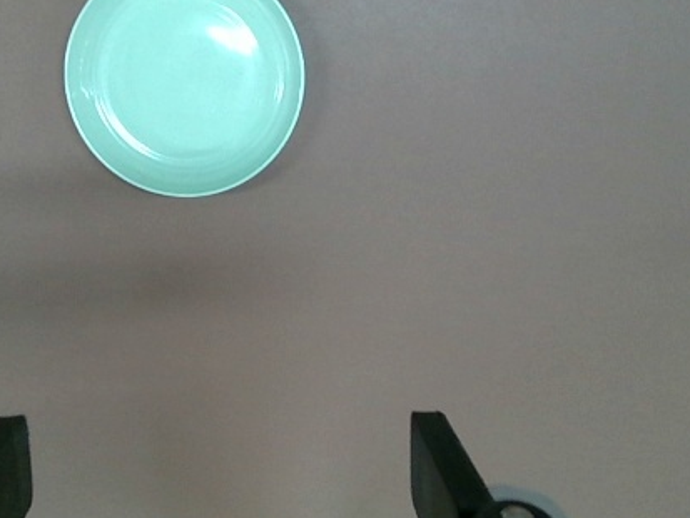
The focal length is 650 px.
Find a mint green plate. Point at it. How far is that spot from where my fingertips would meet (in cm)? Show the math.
Where the fingertips would meet: pixel (220, 425), depth ≈ 16.4 cm
Mint green plate: pixel (182, 49), depth ≈ 54.9 cm
Ahead = object depth − fingertip depth = 54.9 − 16.4 = 38.5 cm
Right of the fingertips ≈ -5.7 cm
Down from the fingertips ≈ -17.9 cm
Straight-line distance = √(ahead² + right² + down²) = √(38.5² + (-5.7)² + (-17.9)²) = 42.8 cm
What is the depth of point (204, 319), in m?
0.594
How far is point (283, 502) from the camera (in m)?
0.625
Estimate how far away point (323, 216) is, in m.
0.576
